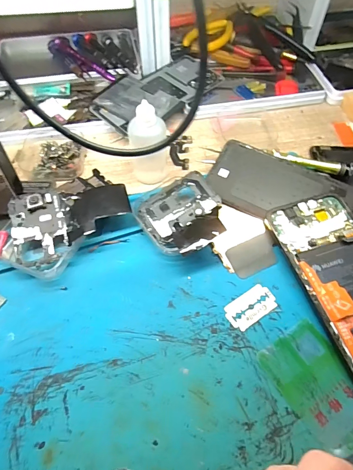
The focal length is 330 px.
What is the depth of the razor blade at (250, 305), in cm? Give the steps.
Opposite edges: (229, 322), (271, 292)
Actual size ≈ 4.1 cm
Size in pixels = sqrt((271 - 229)^2 + (322 - 292)^2) = 52 px
Distance from the camera = focal length * actual size / size in pixels = 330 * 4.1 / 52 = 26.0 cm
